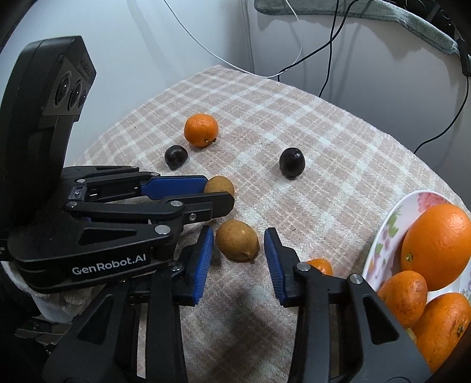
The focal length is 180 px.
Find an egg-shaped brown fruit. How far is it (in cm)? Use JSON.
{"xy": [238, 241], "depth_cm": 11.0}
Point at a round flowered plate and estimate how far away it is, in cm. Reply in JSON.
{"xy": [383, 261], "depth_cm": 8.5}
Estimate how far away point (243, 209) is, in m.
0.149
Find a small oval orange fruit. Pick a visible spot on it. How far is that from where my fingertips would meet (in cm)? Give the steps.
Where the fingertips would meet: at (238, 236), depth ≈ 12.9 cm
Small oval orange fruit: at (202, 129), depth ≈ 17.7 cm
Ahead = object depth - fingertip depth = 17.7 - 12.9 = 4.8 cm
Right of the fingertips ≈ -3.7 cm
Down from the fingertips ≈ -9.4 cm
Total distance = sqrt(ahead^2 + right^2 + down^2) = sqrt(4.8^2 + (-3.7)^2 + (-9.4)^2) = 11.2 cm
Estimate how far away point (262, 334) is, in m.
0.091
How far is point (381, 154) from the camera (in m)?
0.157
